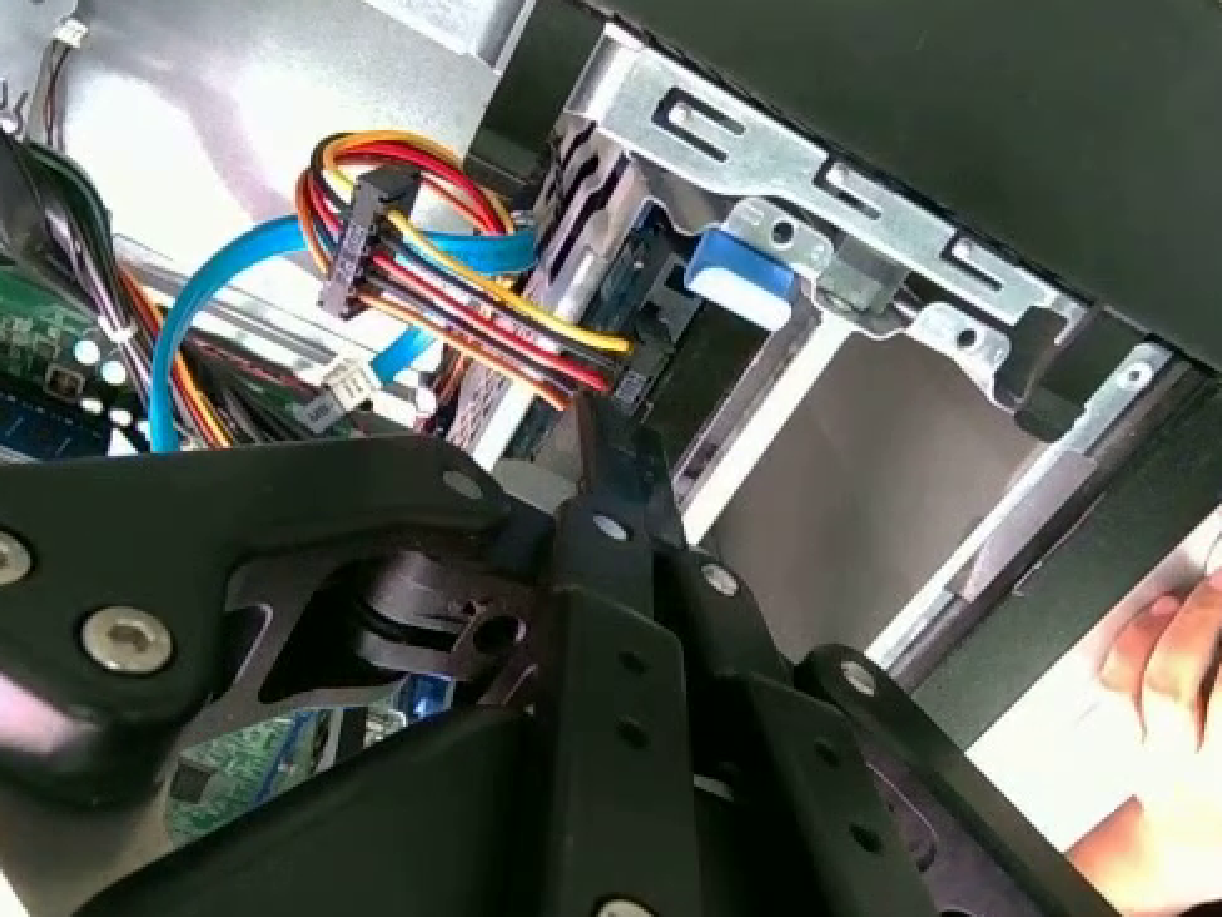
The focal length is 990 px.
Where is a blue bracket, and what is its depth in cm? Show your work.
Pixel: (734, 271)
Edge pixels: (695, 253), (793, 304)
Apparent span = sqrt((793 - 695)**2 + (304 - 253)**2) = 110 px
Physical span ~ 1.7 cm
Distance = focal length * physical span / apparent span = 990 * 1.7 / 110 = 15.3 cm
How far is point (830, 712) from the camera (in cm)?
10.1
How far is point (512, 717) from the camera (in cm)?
9.0
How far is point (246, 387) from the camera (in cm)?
27.3
